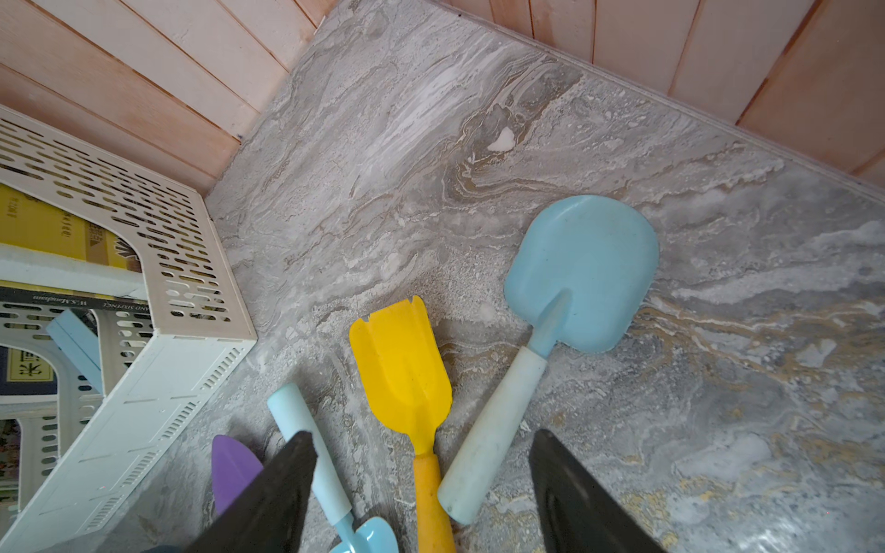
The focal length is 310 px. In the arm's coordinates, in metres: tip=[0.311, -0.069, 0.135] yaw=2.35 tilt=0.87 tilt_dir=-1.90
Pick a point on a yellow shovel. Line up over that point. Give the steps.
Yellow shovel: pixel (404, 375)
Spot straight below the gripper: (511, 411)
Offset right in the image ≈ -0.084 m
Offset up in the image ≈ 0.019 m
Image right, in the arm's axes = (cos(yaw), sin(yaw)) = (cos(2.35), sin(2.35)) = (-0.703, 0.711)
Image up, in the arm's axes = (-sin(yaw), cos(yaw)) = (-0.711, -0.703)
Move = offset right × image right + offset up × image up = -0.084 × (-0.703, 0.711) + 0.019 × (-0.711, -0.703) = (0.046, -0.073) m
New position = tip + move = (0.311, -0.069) + (0.046, -0.073) = (0.357, -0.142) m
Distance to move = √(0.046² + (-0.073)²) = 0.086 m
Lined up before moving (within 0.02 m)? 0.086 ≥ 0.02, so no
